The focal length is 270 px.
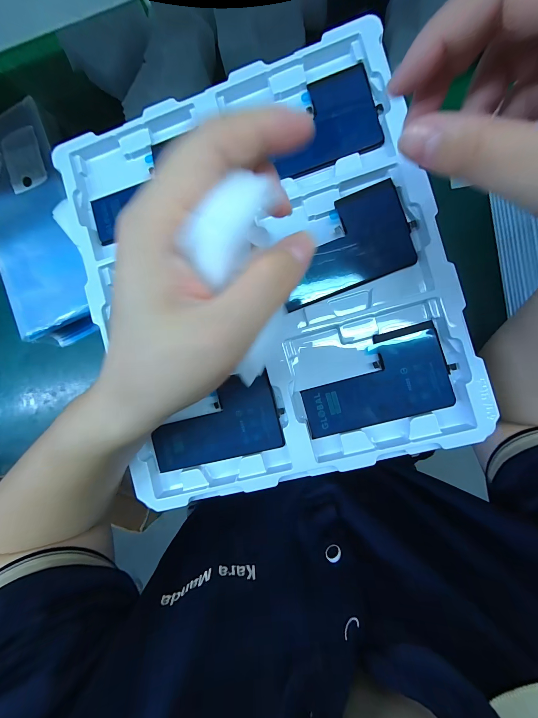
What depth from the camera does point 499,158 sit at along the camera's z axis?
0.098m

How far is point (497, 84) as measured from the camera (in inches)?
4.75

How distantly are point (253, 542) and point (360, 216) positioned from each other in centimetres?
27.1

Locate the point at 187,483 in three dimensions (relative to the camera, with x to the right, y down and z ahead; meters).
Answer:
(-0.068, 0.103, 0.221)

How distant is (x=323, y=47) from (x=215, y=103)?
0.295 feet

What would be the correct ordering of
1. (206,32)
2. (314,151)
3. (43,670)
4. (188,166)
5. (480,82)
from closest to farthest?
(188,166) → (480,82) → (43,670) → (314,151) → (206,32)

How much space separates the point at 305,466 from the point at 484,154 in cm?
19.7

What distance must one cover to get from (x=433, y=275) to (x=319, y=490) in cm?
20.6

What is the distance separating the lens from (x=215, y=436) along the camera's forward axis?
220 millimetres

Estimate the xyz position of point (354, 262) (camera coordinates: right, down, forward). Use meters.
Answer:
(0.066, -0.074, 0.206)

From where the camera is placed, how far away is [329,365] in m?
0.216

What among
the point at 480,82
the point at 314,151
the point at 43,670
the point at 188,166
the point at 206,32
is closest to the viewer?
the point at 188,166

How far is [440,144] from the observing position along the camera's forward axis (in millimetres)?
107

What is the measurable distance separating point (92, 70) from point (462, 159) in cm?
48.9

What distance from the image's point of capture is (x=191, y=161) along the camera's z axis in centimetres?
9.0

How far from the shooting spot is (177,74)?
12.30 inches

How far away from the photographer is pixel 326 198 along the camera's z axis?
0.681 feet

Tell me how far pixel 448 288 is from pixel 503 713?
0.207 meters

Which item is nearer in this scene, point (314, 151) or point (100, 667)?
point (100, 667)

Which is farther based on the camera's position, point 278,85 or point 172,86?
point 172,86

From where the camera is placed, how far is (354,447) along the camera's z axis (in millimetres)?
204

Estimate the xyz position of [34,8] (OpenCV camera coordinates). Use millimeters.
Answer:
(-199, -296, 226)
